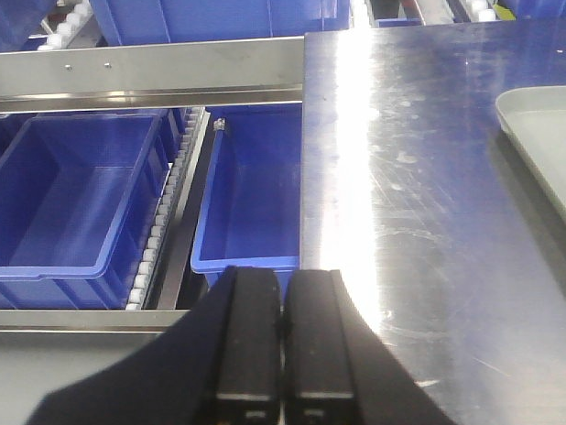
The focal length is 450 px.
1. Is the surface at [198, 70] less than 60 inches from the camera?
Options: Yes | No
Yes
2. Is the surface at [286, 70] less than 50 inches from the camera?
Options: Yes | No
Yes
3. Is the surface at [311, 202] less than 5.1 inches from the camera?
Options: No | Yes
No
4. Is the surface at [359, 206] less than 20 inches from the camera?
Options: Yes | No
Yes
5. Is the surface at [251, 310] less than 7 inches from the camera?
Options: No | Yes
Yes
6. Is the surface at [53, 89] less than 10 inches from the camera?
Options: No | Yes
No
